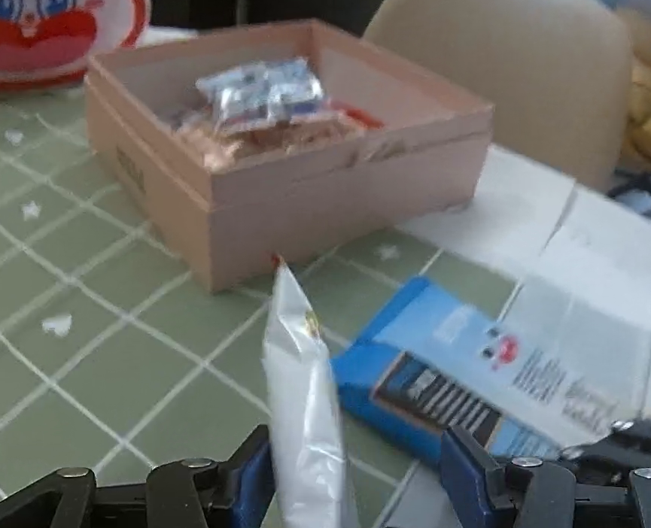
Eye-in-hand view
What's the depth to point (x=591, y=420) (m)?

0.221 metres

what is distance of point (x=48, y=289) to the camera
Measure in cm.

26.4 centimetres

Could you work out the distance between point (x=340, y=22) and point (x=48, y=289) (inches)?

84.2 inches

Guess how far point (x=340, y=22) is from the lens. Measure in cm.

215.0 centimetres

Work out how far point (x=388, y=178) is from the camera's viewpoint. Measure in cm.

30.7 centimetres

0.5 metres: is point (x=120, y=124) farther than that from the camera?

no

